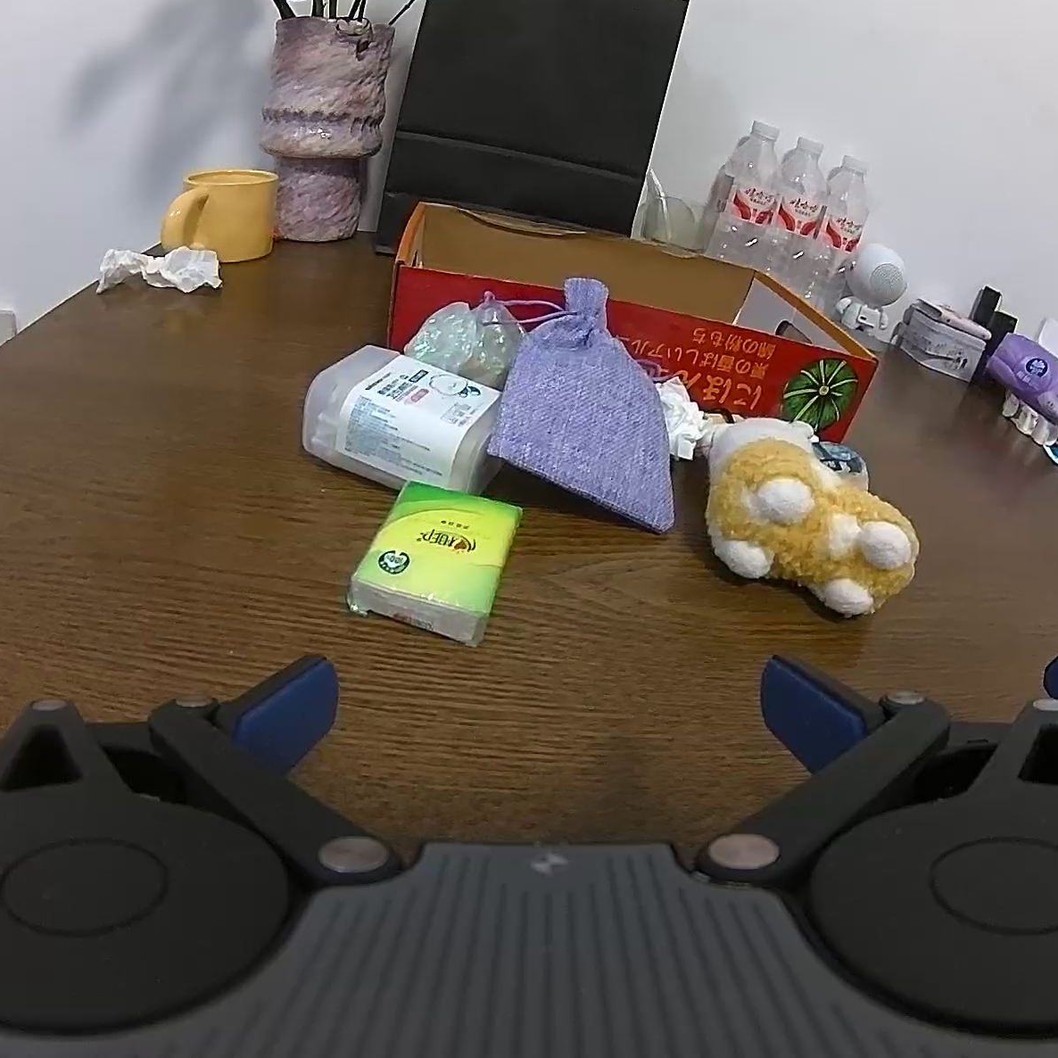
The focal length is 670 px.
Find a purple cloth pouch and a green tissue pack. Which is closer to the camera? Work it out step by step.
Purple cloth pouch: at (586, 417), depth ≈ 30.5 cm
Green tissue pack: at (434, 559), depth ≈ 23.5 cm
Depths: 23.5 < 30.5
Answer: green tissue pack
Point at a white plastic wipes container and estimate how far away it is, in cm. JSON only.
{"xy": [399, 421], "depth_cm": 27.6}
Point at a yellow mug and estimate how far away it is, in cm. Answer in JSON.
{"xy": [225, 216], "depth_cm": 50.8}
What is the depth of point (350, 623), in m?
0.230
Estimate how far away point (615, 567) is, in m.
0.289
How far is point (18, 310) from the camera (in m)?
0.712
